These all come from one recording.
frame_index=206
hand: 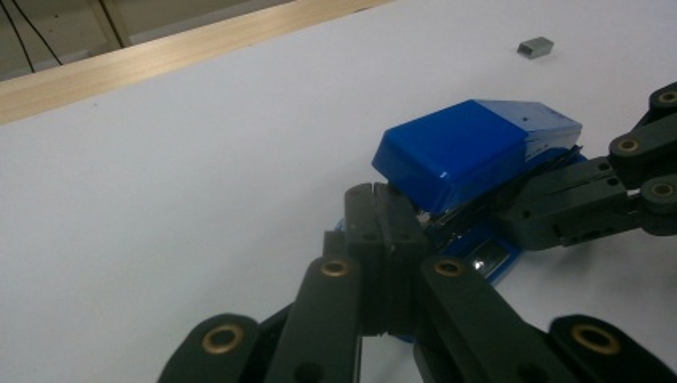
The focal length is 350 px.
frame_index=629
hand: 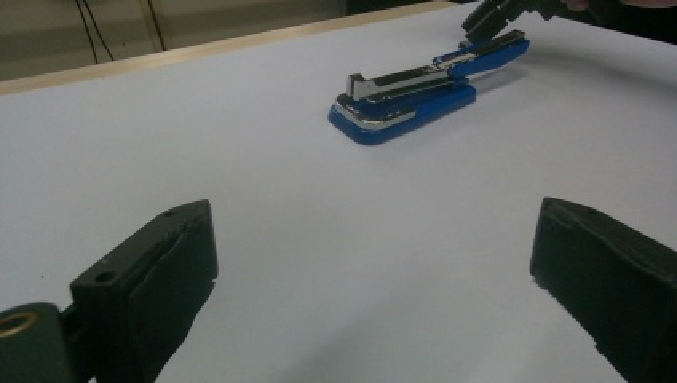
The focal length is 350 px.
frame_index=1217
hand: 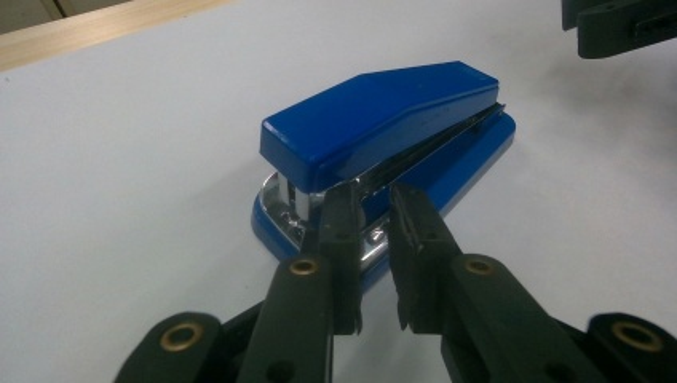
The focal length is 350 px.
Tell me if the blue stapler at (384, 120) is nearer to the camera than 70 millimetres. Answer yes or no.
no
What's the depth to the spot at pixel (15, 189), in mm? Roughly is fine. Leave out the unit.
147
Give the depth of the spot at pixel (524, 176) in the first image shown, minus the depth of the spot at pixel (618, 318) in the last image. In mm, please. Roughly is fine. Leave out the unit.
64
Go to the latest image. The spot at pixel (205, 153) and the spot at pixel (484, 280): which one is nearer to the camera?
spot at pixel (484, 280)
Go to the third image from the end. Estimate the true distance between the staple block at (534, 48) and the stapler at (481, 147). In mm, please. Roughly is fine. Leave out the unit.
215
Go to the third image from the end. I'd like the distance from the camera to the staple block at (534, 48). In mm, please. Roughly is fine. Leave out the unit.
254
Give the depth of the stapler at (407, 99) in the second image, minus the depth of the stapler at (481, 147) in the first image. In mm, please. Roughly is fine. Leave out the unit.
185
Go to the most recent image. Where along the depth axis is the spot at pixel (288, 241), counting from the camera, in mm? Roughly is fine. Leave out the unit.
123
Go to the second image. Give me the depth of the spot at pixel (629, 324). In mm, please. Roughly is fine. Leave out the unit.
66
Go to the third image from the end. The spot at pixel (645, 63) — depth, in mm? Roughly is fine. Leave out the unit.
257
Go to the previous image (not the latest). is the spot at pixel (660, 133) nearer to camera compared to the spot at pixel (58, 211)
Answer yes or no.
no
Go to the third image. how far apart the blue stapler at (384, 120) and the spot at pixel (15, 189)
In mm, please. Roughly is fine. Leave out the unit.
160
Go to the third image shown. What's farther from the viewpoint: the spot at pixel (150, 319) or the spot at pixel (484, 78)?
spot at pixel (484, 78)
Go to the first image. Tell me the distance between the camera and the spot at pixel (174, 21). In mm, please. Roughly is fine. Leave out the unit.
1239
